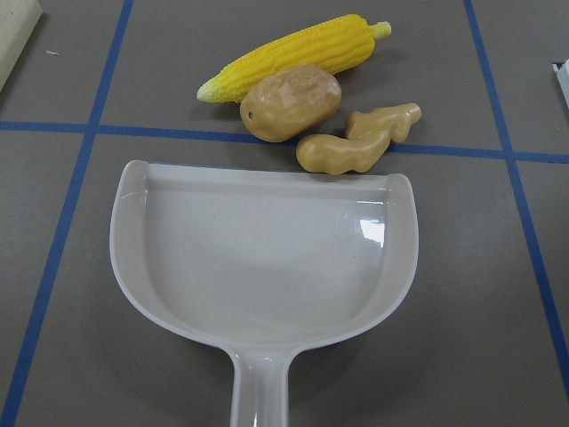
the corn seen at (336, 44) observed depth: 391 mm
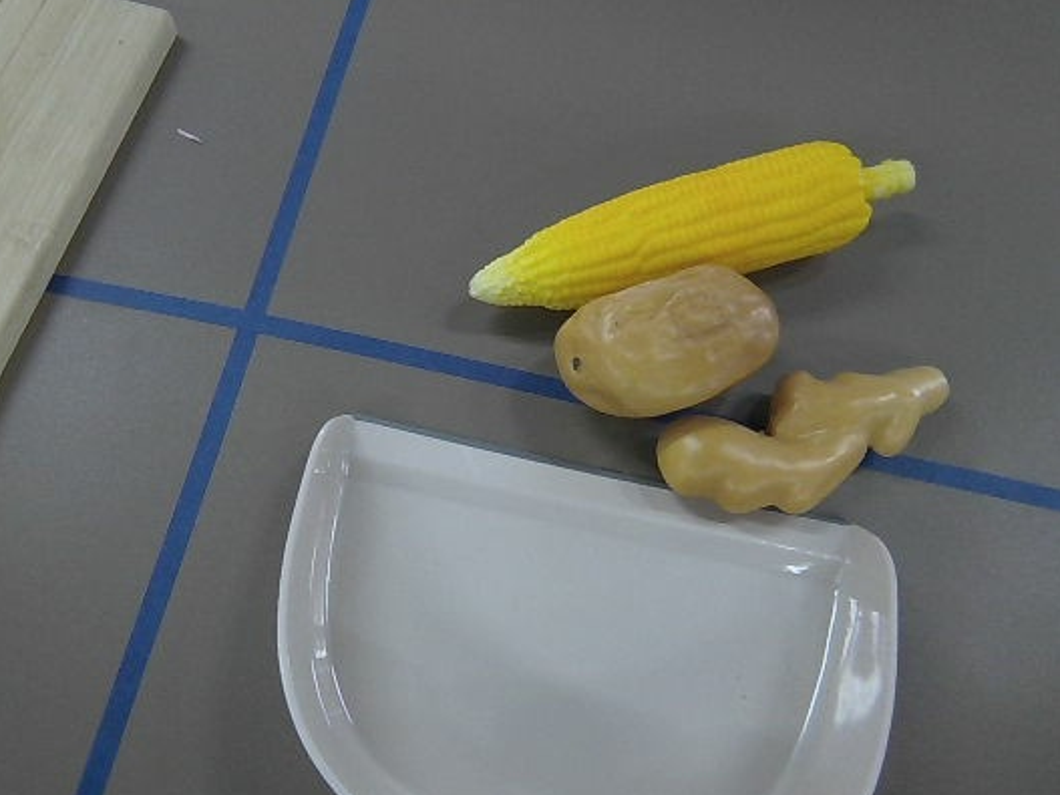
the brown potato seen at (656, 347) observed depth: 366 mm
